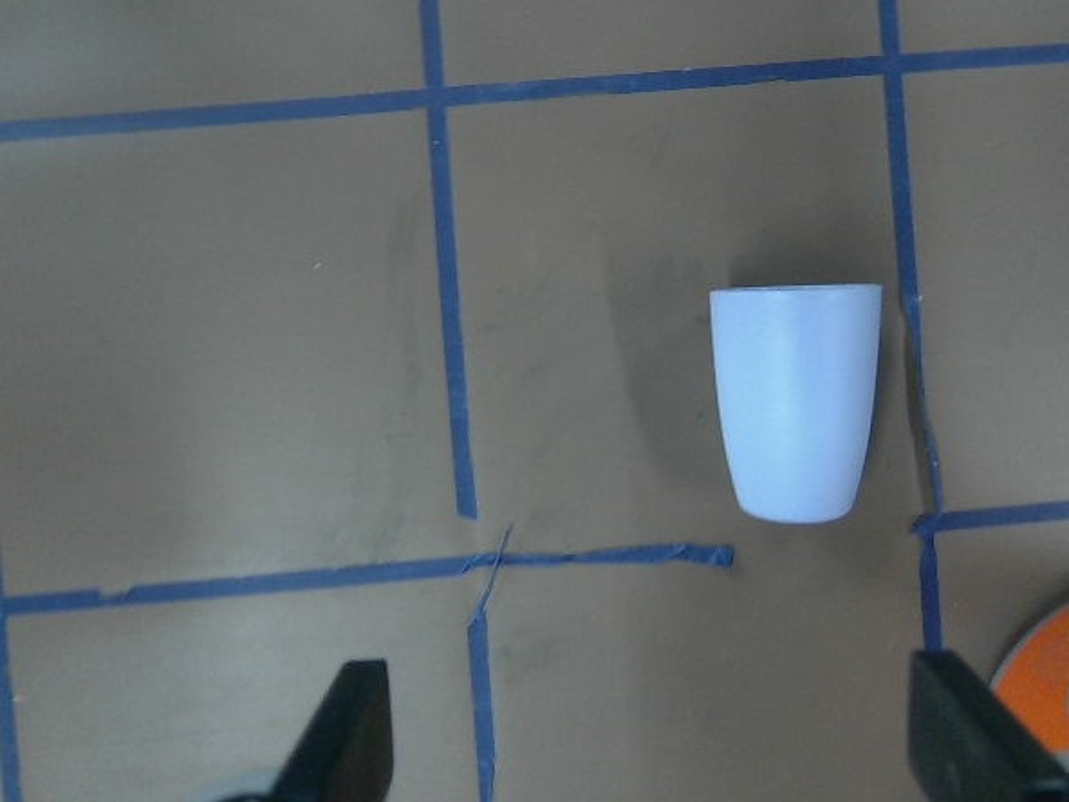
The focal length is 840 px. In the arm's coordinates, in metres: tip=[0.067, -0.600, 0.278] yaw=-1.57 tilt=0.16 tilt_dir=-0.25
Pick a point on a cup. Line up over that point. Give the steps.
Cup: at (797, 349)
Going straight down, the gripper lands at: (590, 508)
Offset right in the picture ≈ 0.089 m
Offset up in the picture ≈ 0.076 m
Picture right, in the arm's axes = (cos(yaw), sin(yaw)) = (cos(-1.57), sin(-1.57)) = (0.001, -1.000)
Picture up, in the arm's axes = (-sin(yaw), cos(yaw)) = (1.000, 0.001)
Move = offset right × picture right + offset up × picture up = 0.089 × (0.001, -1.000) + 0.076 × (1.000, 0.001) = (0.076, -0.089) m
Goal = tip + move = (0.067, -0.600) + (0.076, -0.089) = (0.143, -0.689) m
Distance to move = √(0.076² + (-0.089)²) = 0.117 m
Lined up before moving (within 0.02 m)? 0.117 ≥ 0.02, so no
